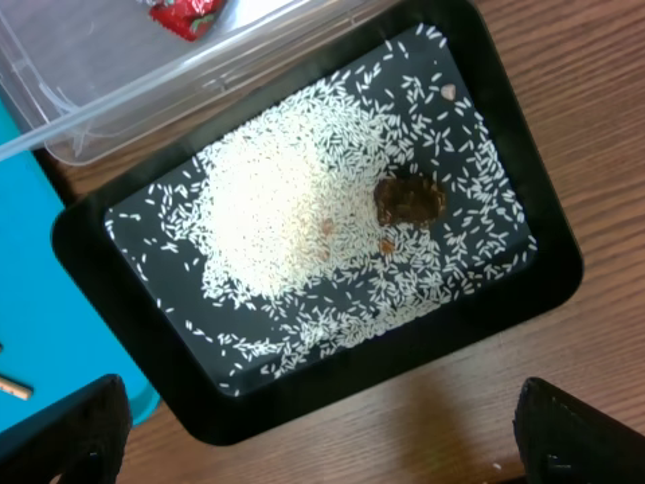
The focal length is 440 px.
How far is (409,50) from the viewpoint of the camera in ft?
0.815

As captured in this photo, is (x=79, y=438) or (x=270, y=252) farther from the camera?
(x=270, y=252)

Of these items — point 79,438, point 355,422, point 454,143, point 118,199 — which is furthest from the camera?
point 355,422

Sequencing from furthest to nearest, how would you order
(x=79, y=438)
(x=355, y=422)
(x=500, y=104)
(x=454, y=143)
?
(x=355, y=422) > (x=454, y=143) > (x=500, y=104) > (x=79, y=438)

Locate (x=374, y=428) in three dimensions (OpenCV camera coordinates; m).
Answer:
(0.039, 0.141, 0.331)

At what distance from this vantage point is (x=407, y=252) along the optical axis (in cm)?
28.6

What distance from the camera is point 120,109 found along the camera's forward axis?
268 mm

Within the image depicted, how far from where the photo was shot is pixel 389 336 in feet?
0.998

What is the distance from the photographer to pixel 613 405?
313mm

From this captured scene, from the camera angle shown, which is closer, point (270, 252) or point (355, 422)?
point (270, 252)

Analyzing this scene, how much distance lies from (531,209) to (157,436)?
1.061 feet

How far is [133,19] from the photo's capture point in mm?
254

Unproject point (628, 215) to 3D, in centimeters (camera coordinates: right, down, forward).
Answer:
(19.2, -1.7, 27.2)

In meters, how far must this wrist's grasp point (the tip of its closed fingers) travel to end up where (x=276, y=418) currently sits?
0.227

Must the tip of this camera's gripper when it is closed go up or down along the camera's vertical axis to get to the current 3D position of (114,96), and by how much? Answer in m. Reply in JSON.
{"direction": "up", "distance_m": 0.092}

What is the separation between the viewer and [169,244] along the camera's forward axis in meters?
0.295

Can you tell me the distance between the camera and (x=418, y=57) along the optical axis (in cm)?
24.9

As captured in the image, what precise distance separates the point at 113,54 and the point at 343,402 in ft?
0.922

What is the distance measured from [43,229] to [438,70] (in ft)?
0.913

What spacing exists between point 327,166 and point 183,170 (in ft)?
0.302

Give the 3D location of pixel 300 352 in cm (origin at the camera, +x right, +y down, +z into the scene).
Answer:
(-1.6, 8.0, 31.5)

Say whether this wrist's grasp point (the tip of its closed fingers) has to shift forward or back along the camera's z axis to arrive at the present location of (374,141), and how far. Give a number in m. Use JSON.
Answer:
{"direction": "forward", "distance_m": 0.170}

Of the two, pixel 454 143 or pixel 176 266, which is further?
pixel 176 266

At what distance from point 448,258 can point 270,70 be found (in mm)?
162

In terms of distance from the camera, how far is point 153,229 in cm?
29.2

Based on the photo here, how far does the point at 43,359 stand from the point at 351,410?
23.8 cm

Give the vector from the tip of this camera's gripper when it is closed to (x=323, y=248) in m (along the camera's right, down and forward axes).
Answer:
(0.001, -0.031, 0.193)
